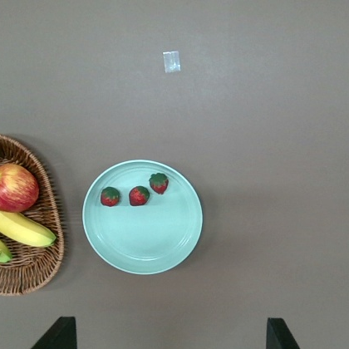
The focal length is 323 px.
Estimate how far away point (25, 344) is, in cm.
61.9
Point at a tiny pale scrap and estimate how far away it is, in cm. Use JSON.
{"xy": [171, 62], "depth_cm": 50.0}
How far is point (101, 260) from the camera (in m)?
0.58
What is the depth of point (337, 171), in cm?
54.3
